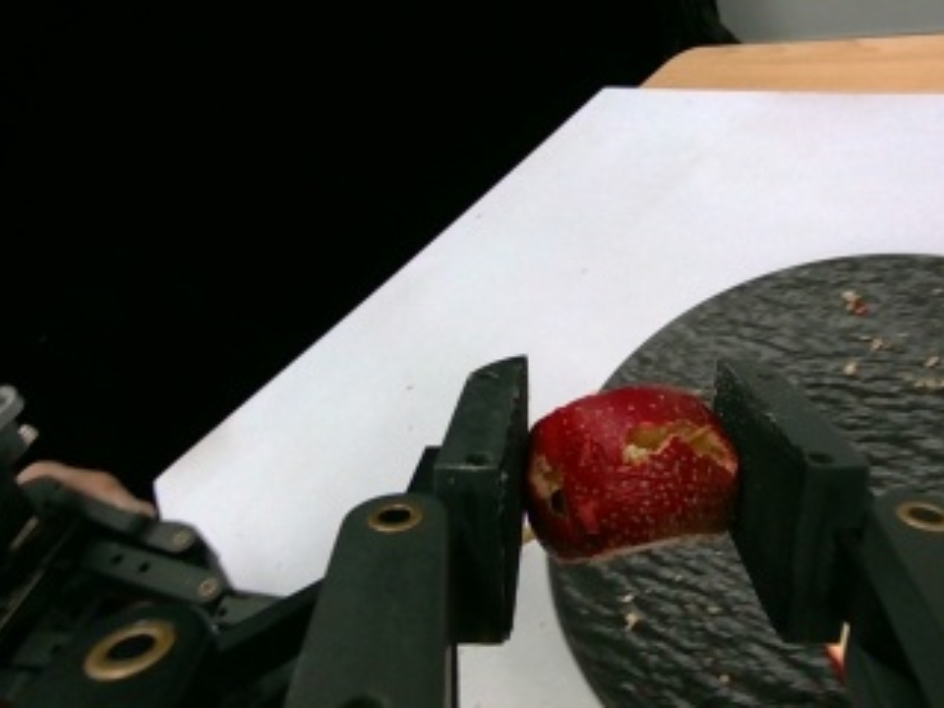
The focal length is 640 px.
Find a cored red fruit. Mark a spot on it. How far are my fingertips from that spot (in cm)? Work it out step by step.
Where the fingertips would meet: pixel (618, 390), depth ≈ 11.2 cm
Cored red fruit: pixel (632, 467), depth ≈ 8.3 cm
Forward = object depth - fingertip depth = 8.3 - 11.2 = -2.9 cm
Right of the fingertips ≈ 0.0 cm
Down from the fingertips ≈ 0.8 cm
Straight-line distance = √(forward² + right² + down²) = √((-2.9)² + 0.0² + 0.8²) = 3.0 cm
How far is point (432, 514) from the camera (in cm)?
6.7
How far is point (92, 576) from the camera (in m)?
0.204
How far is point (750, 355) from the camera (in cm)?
27.5
